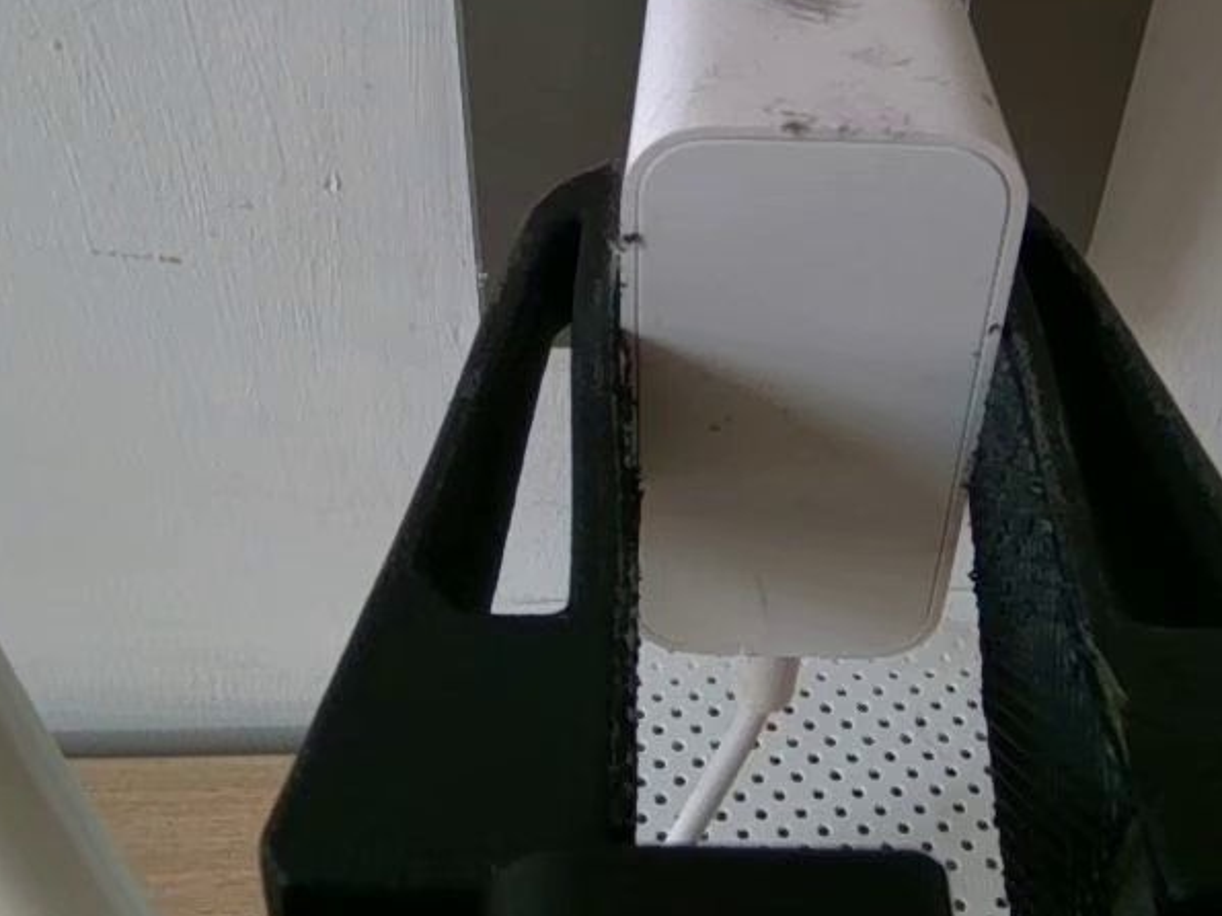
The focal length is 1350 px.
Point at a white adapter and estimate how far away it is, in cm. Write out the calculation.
Pixel: (822, 208)
Endpoints: (623, 274), (1011, 283)
Apparent size = √((1011 − 623)² + (283 − 274)²) = 388 px
Real size ≈ 2.7 cm
Depth = focal length × real size / apparent size = 1350 × 2.7 / 388 = 9.4 cm
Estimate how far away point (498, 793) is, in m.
0.069
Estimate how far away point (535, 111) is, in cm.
17.1
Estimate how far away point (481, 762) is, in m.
0.070
